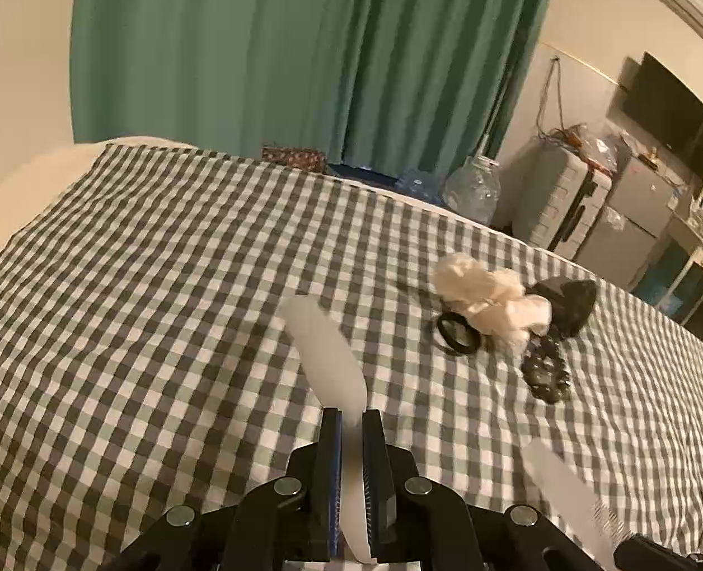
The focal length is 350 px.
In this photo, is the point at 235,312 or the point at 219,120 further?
the point at 219,120

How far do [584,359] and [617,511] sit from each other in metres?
0.15

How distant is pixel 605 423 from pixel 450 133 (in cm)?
187.6

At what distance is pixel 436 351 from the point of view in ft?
0.82

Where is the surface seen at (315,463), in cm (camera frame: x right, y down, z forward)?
(-1.0, 4.8, 8.4)

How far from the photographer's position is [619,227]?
1.32m

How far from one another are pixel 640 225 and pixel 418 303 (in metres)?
1.75

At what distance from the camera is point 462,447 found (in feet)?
0.65

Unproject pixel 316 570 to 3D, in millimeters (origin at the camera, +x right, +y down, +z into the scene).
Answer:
(-18, 141, 130)

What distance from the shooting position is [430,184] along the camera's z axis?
1.59 meters

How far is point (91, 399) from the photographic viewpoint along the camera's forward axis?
165 millimetres

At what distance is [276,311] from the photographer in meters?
0.26

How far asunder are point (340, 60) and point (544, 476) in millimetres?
1973

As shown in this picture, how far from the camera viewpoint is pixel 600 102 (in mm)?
1334

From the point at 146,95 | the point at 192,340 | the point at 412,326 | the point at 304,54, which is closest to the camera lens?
the point at 192,340

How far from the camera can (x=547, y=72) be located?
1376mm

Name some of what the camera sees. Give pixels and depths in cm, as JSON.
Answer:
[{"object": "white scrunchie", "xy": [486, 295], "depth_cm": 26.5}, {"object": "green curtain", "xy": [306, 50], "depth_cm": 125.1}, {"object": "checked sheet", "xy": [139, 342], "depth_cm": 21.1}]

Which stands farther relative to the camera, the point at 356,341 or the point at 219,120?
the point at 219,120
